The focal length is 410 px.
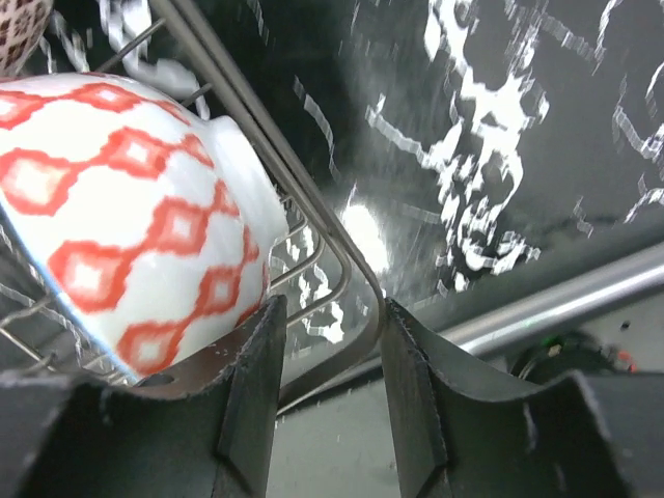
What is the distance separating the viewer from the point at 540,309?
269 millimetres

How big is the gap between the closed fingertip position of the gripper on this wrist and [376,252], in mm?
95

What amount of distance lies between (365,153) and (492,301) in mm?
133

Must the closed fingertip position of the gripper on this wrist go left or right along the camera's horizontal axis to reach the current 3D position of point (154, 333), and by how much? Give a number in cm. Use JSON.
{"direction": "left", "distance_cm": 4.7}

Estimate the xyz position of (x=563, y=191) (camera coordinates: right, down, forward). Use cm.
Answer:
(13.2, -3.6, 23.4)

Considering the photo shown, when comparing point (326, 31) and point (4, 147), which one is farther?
point (326, 31)

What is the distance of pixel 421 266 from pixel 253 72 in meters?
0.141

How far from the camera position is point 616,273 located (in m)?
0.269

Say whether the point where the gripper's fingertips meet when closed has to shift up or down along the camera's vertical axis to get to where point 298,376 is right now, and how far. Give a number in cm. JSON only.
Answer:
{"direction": "down", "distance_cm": 6.1}

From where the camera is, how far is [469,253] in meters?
0.244

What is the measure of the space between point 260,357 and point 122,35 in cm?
17.0

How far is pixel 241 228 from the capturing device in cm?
13.2

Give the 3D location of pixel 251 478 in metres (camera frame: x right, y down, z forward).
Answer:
(-0.019, 0.051, 0.091)

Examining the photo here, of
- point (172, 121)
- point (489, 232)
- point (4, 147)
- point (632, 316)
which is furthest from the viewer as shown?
point (632, 316)

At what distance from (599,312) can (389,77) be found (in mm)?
202

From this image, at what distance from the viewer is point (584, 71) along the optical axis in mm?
208

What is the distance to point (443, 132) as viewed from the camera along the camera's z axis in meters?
0.214

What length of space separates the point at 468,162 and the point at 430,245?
2.02 inches

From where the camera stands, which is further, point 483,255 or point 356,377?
point 356,377

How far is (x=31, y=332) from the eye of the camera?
23.8 cm

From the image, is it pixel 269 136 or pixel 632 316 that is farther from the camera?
pixel 632 316

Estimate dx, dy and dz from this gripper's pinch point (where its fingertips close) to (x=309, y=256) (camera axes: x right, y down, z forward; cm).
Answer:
(-1.3, -1.7, 8.5)

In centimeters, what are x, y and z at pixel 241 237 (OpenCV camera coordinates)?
(-3.1, -0.5, 13.1)

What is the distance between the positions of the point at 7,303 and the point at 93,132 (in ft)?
0.606

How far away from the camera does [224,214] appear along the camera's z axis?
126mm

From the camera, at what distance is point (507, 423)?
0.148 ft

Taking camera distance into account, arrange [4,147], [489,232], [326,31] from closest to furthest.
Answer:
1. [4,147]
2. [326,31]
3. [489,232]
